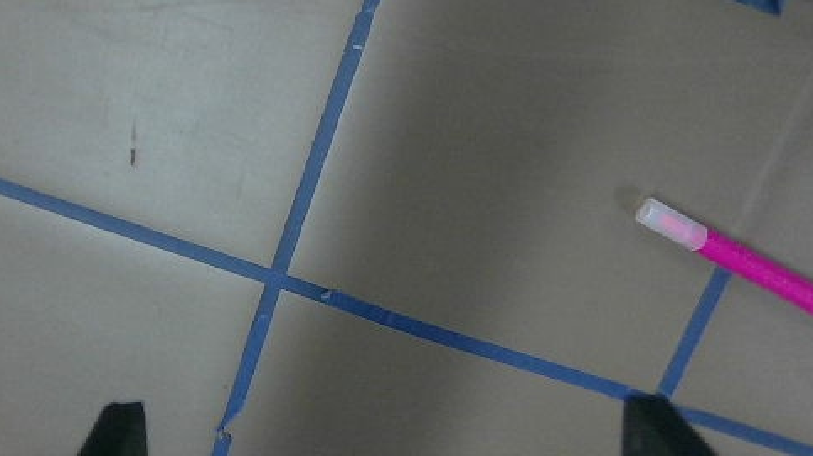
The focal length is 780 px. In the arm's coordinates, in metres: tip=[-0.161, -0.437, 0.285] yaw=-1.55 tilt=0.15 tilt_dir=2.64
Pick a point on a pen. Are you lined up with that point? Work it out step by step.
Pen: at (741, 261)
Going straight down, the gripper lands at: (378, 118)
Error right in the image: about 0.203 m
Error up in the image: about -0.079 m
Image right, in the arm's axes = (cos(yaw), sin(yaw)) = (cos(-1.55), sin(-1.55)) = (0.021, -1.000)
Image up, in the arm's axes = (-sin(yaw), cos(yaw)) = (1.000, 0.021)
Move = error right * image right + error up * image up = 0.203 * (0.021, -1.000) + (-0.079) * (1.000, 0.021) = (-0.075, -0.205) m
Goal = tip + move = (-0.161, -0.437) + (-0.075, -0.205) = (-0.236, -0.642) m
Length of the move = sqrt((-0.075)^2 + (-0.205)^2) = 0.218 m
Lined up (within 0.02 m)? 0.218 >= 0.02, so no
